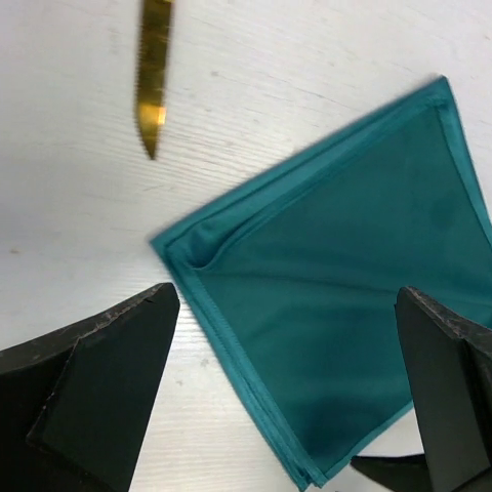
Is the knife near (153, 101) on the gripper's right or left side? -> Going by the photo, left.
The distance from the gripper fingertips to the cloth near (289, 269) is what? Measure in m. -> 0.130 meters in a straight line.
Camera distance of the knife near (153, 101)? Measure in m. -> 0.224 meters, roughly.
